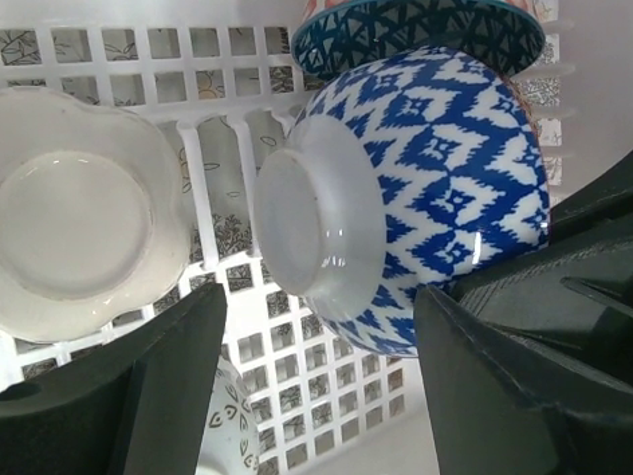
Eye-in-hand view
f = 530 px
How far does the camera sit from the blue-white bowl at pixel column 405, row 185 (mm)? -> 144
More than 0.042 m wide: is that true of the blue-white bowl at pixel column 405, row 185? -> yes
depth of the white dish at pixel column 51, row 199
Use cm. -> 17.5
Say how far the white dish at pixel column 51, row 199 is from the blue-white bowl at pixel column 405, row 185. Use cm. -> 11.8
